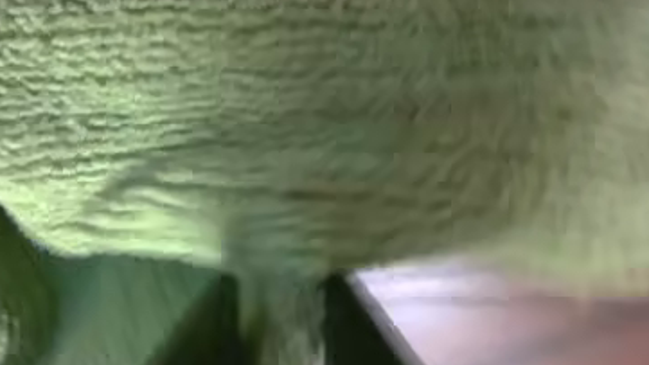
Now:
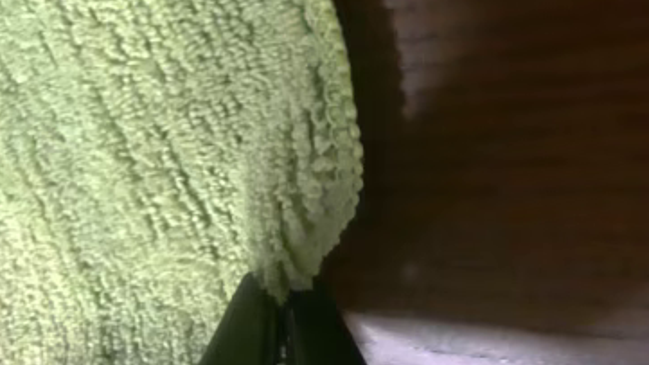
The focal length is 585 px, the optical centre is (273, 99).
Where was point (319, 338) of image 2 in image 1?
on the gripper
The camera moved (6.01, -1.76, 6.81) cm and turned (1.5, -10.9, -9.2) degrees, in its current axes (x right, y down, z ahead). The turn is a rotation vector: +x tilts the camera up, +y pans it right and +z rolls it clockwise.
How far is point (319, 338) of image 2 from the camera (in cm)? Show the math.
In image 1: it moves with the camera, so can't triangulate
Estimated depth: about 7.1 cm
